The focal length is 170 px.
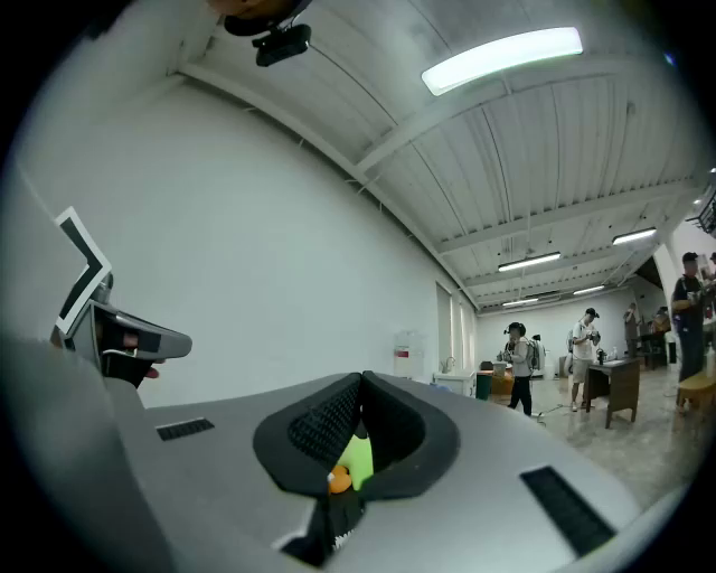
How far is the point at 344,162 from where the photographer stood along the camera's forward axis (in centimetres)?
134.6

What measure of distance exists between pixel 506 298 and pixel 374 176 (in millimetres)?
5680

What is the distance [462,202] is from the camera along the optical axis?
1.856m

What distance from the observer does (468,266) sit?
3.432 metres

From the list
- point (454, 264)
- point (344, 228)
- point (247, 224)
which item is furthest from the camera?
point (454, 264)

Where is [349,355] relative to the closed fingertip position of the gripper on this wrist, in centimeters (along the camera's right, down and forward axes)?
(-8.6, 44.2, 110.6)

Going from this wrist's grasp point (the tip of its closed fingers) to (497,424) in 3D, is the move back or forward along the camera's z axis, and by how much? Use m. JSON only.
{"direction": "back", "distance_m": 0.063}

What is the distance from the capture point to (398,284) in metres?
1.905

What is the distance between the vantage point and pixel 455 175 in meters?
1.522

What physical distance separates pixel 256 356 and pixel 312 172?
1.426m

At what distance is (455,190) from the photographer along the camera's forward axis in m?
1.722

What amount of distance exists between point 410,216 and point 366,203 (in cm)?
75.9

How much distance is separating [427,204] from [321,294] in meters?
1.819

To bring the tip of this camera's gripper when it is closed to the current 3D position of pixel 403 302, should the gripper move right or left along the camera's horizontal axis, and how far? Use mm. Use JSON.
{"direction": "right", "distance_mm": 480}

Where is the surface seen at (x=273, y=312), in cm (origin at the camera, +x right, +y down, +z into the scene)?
(-49.1, 13.3, 87.3)

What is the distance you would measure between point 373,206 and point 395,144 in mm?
742

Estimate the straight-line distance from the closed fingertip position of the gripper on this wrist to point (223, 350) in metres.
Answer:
0.878

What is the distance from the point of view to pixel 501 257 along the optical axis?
2901mm

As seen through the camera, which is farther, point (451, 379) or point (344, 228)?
point (451, 379)

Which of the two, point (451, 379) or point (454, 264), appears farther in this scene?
point (454, 264)

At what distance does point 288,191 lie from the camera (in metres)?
1.054

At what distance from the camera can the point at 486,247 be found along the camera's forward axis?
2.677 m

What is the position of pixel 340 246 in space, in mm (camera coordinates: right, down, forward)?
(-174, -342, 1346)

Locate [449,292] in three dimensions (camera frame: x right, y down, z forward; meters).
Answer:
(2.105, 0.092, 3.844)

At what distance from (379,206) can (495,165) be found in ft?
4.545

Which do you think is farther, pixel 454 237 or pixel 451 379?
pixel 454 237

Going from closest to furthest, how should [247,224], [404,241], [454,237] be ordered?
[247,224] → [404,241] → [454,237]
